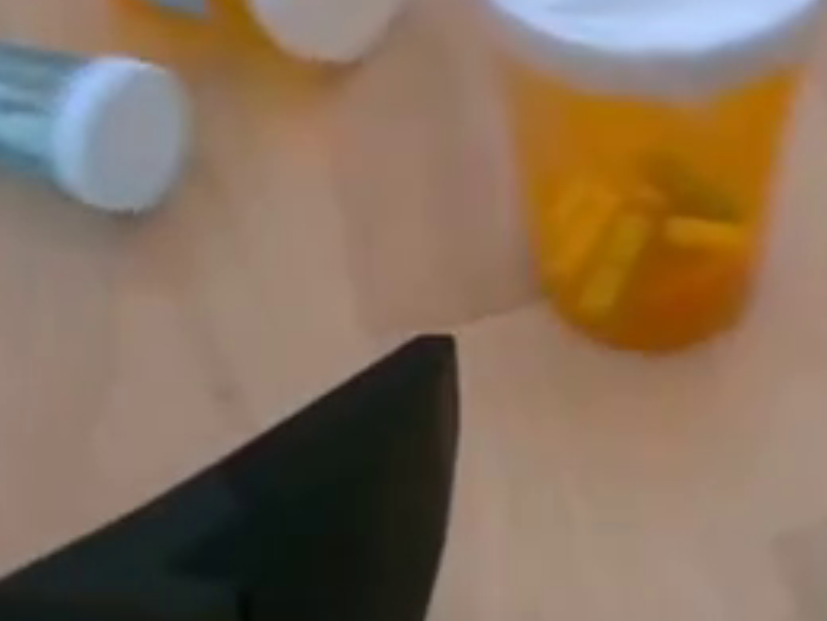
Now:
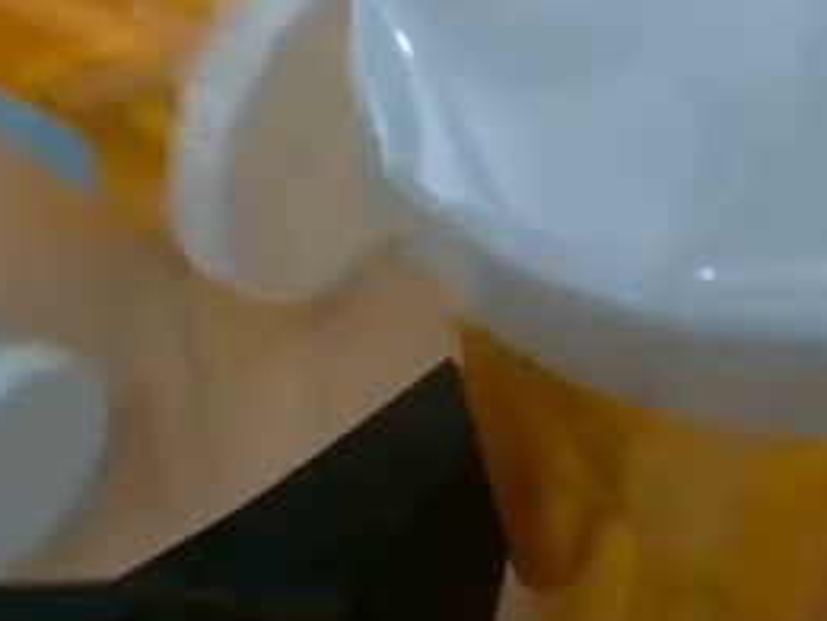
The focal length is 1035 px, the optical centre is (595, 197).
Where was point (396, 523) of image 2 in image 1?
on the gripper
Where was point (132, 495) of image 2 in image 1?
[202, 189]
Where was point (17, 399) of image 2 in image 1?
[140, 84]
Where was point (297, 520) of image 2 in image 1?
on the gripper
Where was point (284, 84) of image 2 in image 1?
out of view
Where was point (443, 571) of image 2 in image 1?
on the gripper
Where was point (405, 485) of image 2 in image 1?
on the gripper
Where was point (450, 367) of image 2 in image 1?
on the gripper
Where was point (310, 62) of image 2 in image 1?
out of view
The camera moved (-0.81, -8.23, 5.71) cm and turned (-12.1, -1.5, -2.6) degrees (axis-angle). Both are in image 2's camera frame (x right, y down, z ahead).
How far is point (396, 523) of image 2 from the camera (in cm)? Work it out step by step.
In image 1: it moves with the camera, so can't triangulate
Depth ≈ 6.6 cm
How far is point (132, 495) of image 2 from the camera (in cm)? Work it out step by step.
In image 1: (202, 189)
Lens distortion: small
Without the rotation = (202, 189) rotated by (12.1, 1.5, 2.6) degrees = (229, -50)
Shift in y = -50 - 495 = -545 px
Pixels from centre = -50 - 197 = -247 px
Depth = (focal length * move down - pixels from centre * move ahead) / shift = (1035 * (-8.23) - (-247) * 5.71) / (-545) = (-8518.05 - (-1410.37)) / (-545) = -7107.68 / (-545) = 13.0 cm
